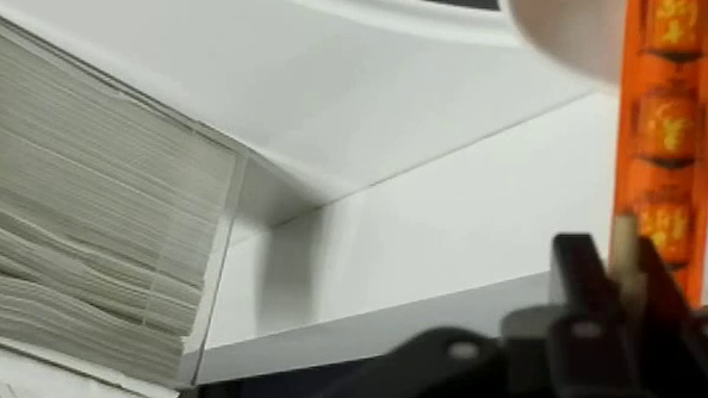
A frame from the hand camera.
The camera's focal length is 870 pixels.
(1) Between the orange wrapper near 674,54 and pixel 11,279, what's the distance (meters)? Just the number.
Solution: 0.419
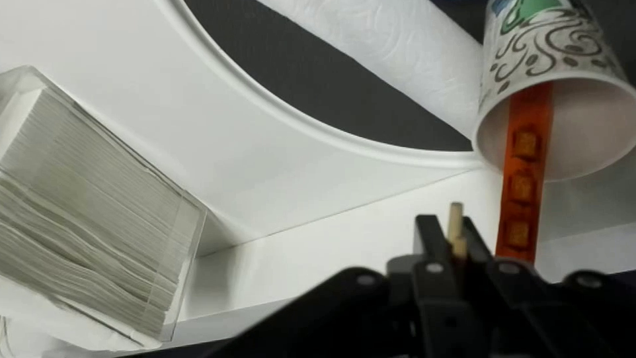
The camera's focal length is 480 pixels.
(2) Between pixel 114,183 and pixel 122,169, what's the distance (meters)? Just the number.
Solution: 0.020
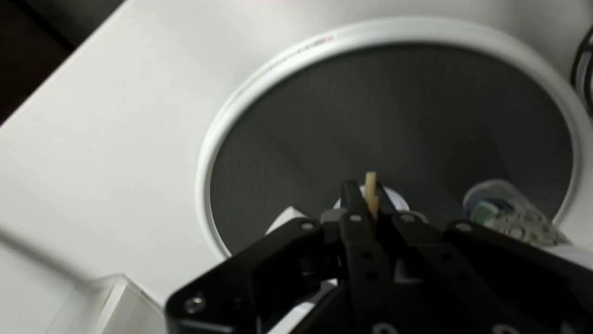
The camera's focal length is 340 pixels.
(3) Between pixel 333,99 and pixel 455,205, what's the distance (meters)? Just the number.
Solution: 0.211
